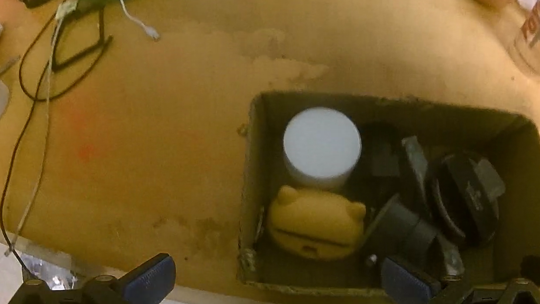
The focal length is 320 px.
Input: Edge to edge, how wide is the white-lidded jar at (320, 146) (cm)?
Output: around 5.3 centimeters
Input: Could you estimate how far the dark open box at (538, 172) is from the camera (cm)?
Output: around 19.6 centimeters
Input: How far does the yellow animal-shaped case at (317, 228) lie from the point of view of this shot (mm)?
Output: around 212 millimeters
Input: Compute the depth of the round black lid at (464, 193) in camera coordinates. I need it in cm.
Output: around 21.1 centimeters
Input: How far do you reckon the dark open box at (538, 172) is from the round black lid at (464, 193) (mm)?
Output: around 73 millimeters
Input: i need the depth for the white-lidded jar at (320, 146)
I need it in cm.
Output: around 21.4 centimeters
